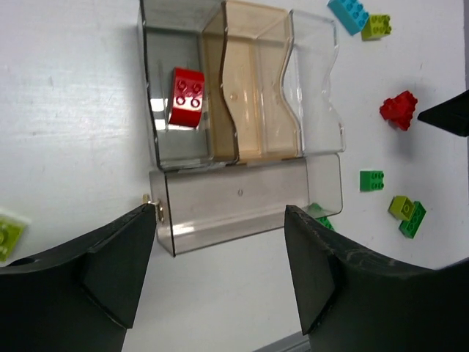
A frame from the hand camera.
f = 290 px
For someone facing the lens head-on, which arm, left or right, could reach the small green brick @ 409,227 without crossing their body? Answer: left
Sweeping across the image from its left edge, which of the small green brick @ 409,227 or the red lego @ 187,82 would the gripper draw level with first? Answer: the red lego
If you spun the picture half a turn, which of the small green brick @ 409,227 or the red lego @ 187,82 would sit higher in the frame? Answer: the small green brick
